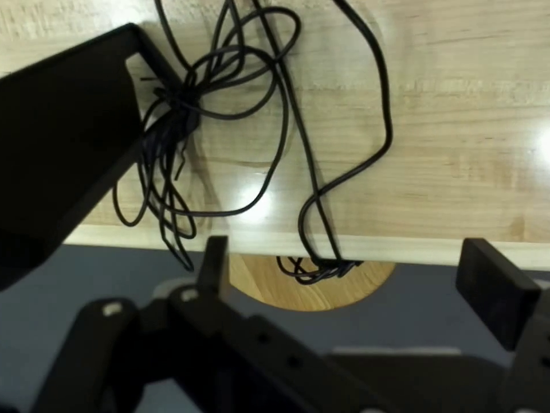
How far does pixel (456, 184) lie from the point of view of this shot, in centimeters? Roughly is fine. Depth: 24 cm.
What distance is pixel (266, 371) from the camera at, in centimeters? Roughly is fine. Looks like 8 cm.
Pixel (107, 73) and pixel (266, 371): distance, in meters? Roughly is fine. My estimate is 0.18 m.
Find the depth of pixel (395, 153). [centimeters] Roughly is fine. Approximately 24 cm.
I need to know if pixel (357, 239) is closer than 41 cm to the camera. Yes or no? yes
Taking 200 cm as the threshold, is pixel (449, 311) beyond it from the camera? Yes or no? no
